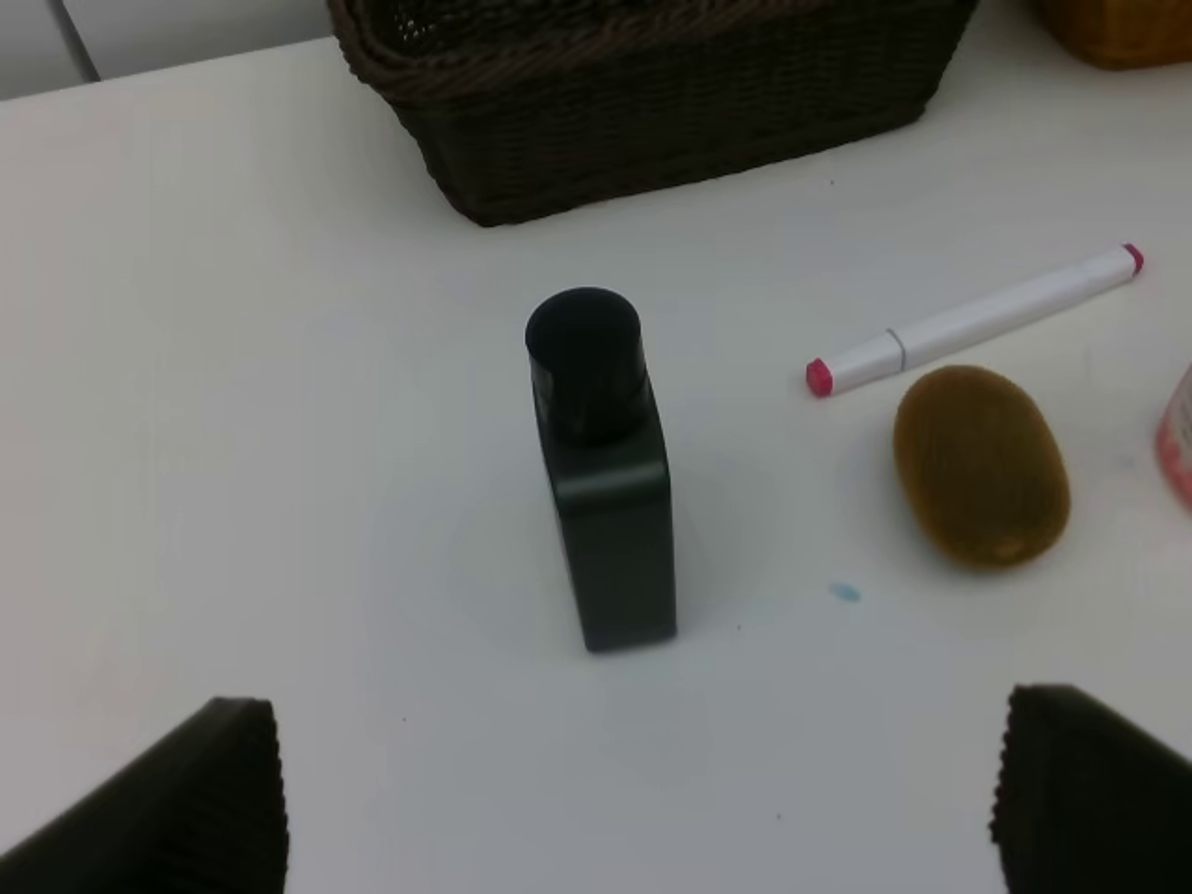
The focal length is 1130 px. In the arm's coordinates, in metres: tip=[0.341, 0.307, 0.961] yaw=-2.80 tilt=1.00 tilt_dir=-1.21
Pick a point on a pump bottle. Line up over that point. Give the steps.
Pump bottle: pixel (600, 485)
Spot straight below the gripper: below the picture
Gap right in the picture ≈ -0.008 m
Gap up in the picture ≈ 0.127 m
Picture right, in the arm's axes = (cos(yaw), sin(yaw)) = (cos(-2.80), sin(-2.80)) = (-0.942, -0.335)
Picture up, in the arm's axes = (-sin(yaw), cos(yaw)) = (0.335, -0.942)
Move = gap right × picture right + gap up × picture up = -0.008 × (-0.942, -0.335) + 0.127 × (0.335, -0.942) = (0.050, -0.117) m
Goal = tip + move = (0.341, 0.307) + (0.050, -0.117) = (0.391, 0.190) m
Distance to move = √(0.050² + (-0.117)²) = 0.127 m
Lined up already (within 0.02 m)? 0.127 ≥ 0.02, so no
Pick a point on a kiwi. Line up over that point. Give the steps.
Kiwi: pixel (978, 462)
Spot straight below the gripper: below the picture
Gap right in the picture ≈ 0.122 m
Gap up in the picture ≈ 0.174 m
Picture right, in the arm's axes = (cos(yaw), sin(yaw)) = (cos(-2.80), sin(-2.80)) = (-0.942, -0.335)
Picture up, in the arm's axes = (-sin(yaw), cos(yaw)) = (0.335, -0.942)
Move = gap right × picture right + gap up × picture up = 0.122 × (-0.942, -0.335) + 0.174 × (0.335, -0.942) = (-0.057, -0.205) m
Goal = tip + move = (0.341, 0.307) + (-0.057, -0.205) = (0.284, 0.102) m
Distance to move = √((-0.057)² + (-0.205)²) = 0.213 m
Lined up already (within 0.02 m)? 0.213 ≥ 0.02, so no
